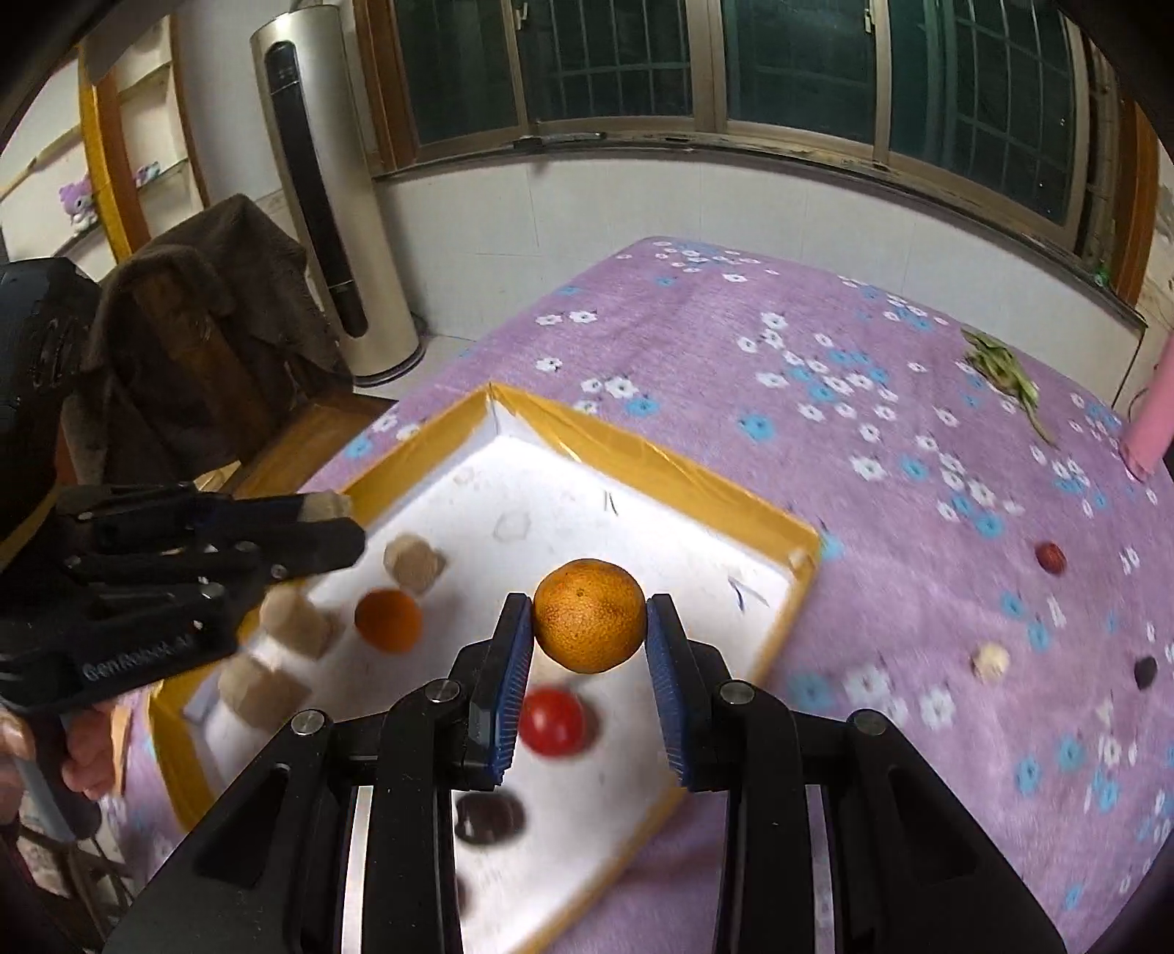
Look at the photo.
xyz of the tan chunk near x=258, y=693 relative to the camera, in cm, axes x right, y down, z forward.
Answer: (-16.1, 10.2, 16.4)
